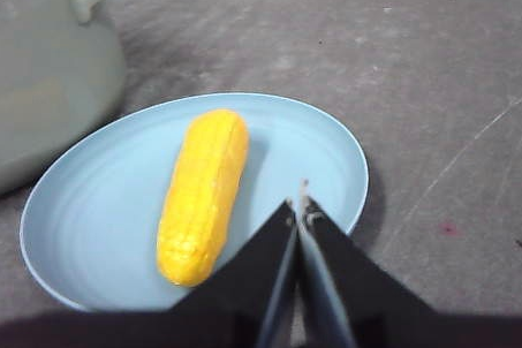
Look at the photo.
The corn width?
3.7 cm
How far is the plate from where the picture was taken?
31.4 cm
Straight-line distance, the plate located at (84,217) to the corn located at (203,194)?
8.9 cm
